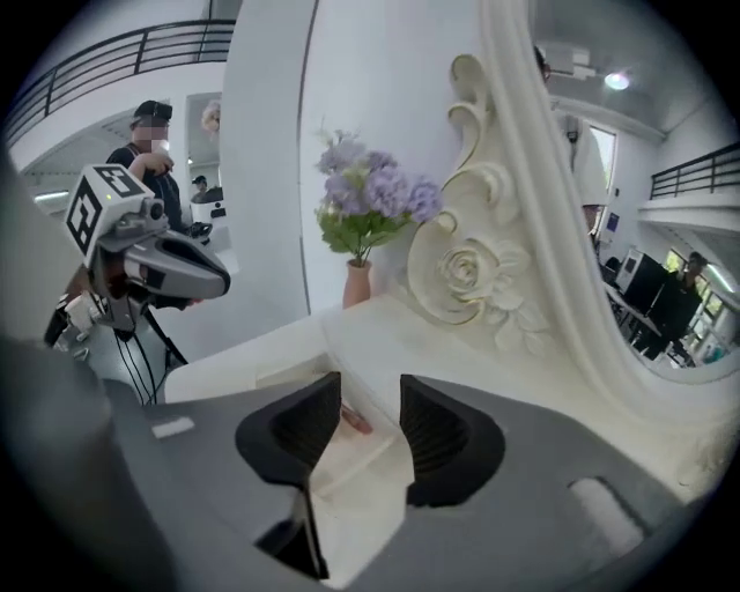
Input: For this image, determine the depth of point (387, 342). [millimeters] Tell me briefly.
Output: From where the picture was taken, point (387, 342) is about 212 millimeters away.
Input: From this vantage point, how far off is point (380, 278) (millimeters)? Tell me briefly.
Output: The camera is separated from point (380, 278) by 315 millimeters.
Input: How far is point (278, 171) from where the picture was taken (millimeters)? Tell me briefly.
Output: The camera sees point (278, 171) at a depth of 460 millimeters.
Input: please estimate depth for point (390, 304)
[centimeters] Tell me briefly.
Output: The range from the camera to point (390, 304) is 27.2 centimeters.
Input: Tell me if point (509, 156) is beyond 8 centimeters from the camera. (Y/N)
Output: Y
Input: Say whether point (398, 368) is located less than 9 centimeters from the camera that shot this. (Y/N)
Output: N
